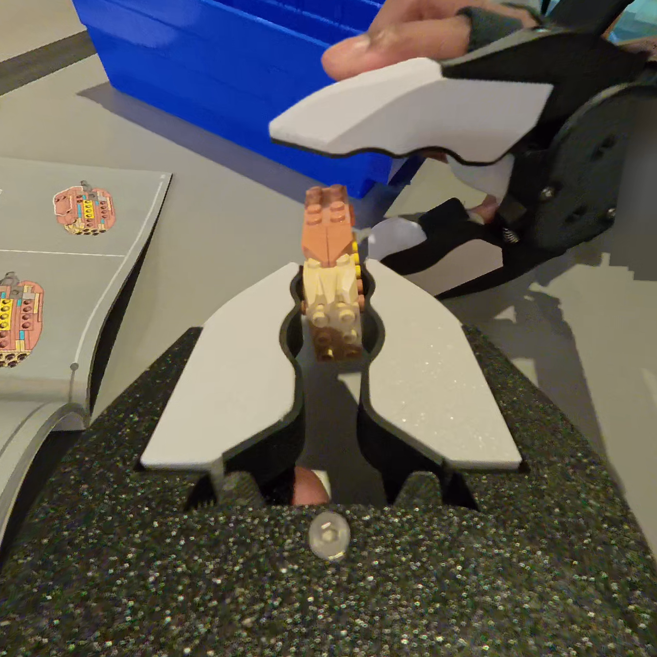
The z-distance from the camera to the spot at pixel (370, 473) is 174 millimetres.
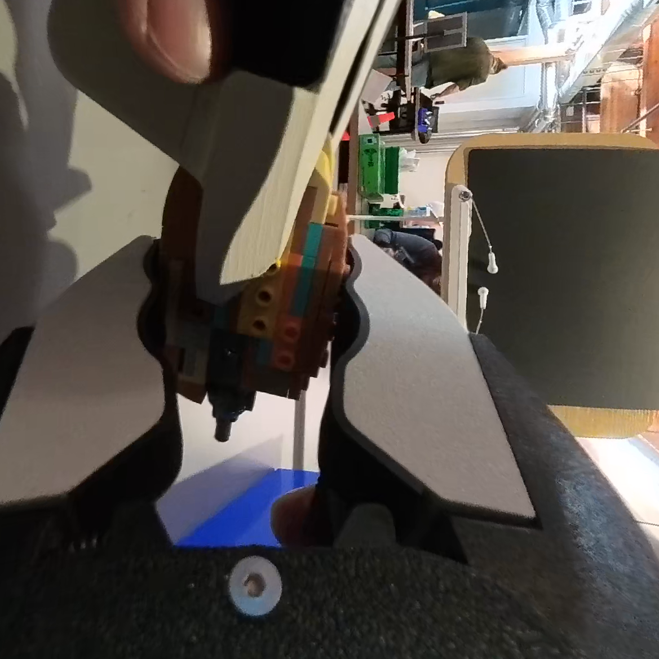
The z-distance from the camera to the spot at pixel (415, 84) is 4291 millimetres.
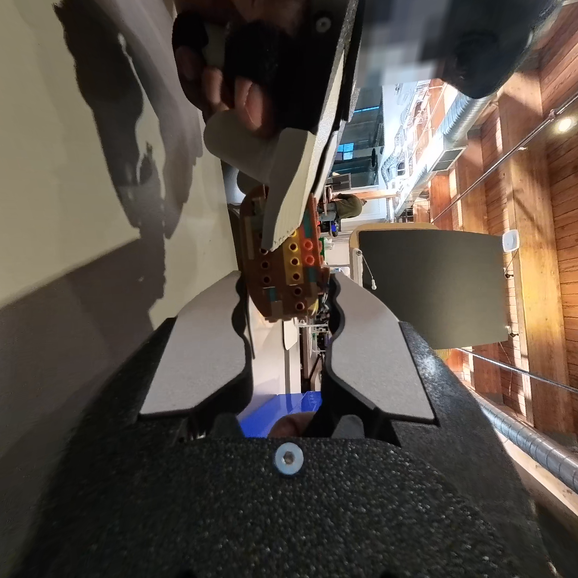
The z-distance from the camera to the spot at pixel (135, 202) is 140 millimetres.
